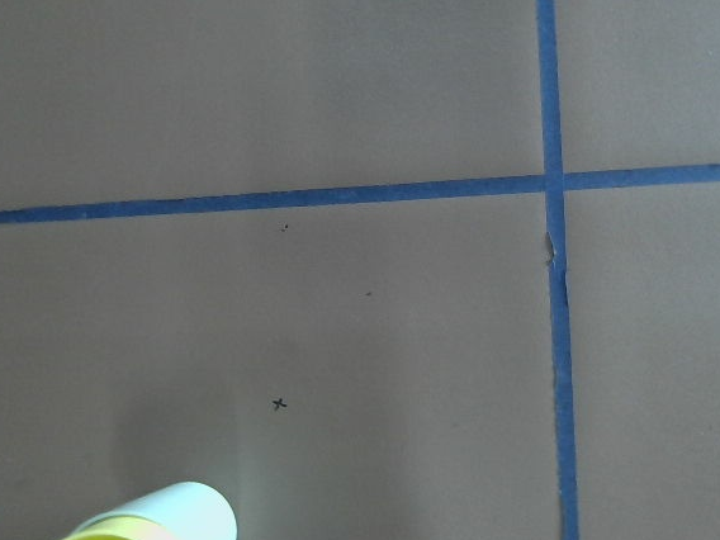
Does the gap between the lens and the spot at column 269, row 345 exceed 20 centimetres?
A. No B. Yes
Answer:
B. Yes
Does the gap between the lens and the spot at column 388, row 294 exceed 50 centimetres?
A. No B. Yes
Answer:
A. No
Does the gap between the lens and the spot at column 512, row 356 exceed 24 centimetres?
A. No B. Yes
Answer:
B. Yes
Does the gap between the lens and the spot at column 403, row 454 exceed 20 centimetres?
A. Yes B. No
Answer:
A. Yes
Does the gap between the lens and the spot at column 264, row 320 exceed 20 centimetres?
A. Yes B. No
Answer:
A. Yes
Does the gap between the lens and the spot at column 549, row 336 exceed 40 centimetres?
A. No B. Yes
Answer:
A. No
